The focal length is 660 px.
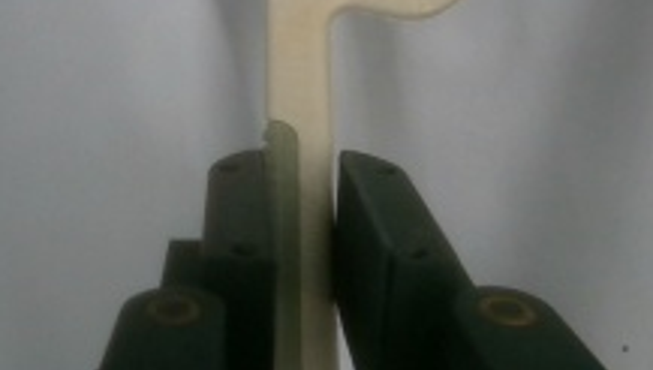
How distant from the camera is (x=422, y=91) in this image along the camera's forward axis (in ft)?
0.495

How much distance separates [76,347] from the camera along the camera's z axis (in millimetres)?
145

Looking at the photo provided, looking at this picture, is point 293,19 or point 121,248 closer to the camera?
point 293,19

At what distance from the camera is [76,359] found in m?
0.146

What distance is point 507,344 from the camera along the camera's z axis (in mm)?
66

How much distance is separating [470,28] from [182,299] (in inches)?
4.19

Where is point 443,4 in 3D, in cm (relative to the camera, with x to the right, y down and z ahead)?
(2.1, -3.4, 12.5)

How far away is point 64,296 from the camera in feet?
0.475

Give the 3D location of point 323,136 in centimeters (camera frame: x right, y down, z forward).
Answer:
(-0.1, -0.7, 9.8)

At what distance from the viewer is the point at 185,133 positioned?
0.146 m

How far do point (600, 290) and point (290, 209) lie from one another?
0.305 ft

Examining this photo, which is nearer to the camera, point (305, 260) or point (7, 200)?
point (305, 260)

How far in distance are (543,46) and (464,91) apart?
0.020m

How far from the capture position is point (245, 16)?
0.146m

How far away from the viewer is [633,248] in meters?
0.158

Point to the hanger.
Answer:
[299, 25]

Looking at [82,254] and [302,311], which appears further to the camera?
[82,254]

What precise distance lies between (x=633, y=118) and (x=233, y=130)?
0.090 m
